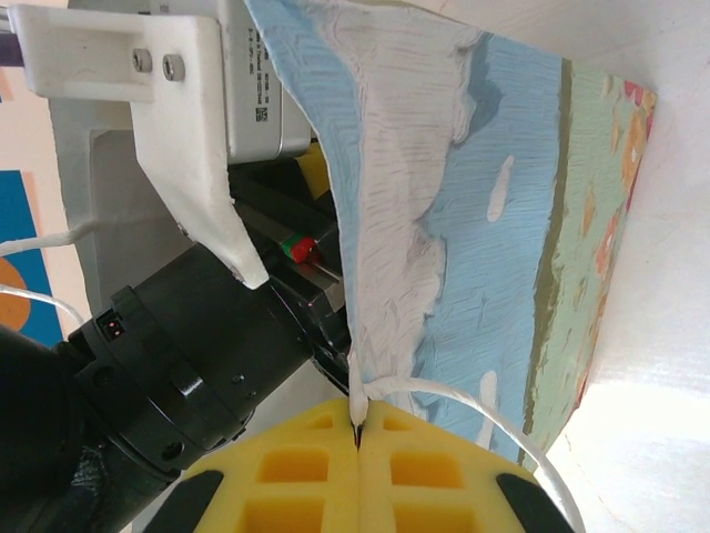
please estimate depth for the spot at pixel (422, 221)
4.3 inches
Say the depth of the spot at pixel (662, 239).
10.1 inches
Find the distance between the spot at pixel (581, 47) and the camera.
10.4 inches
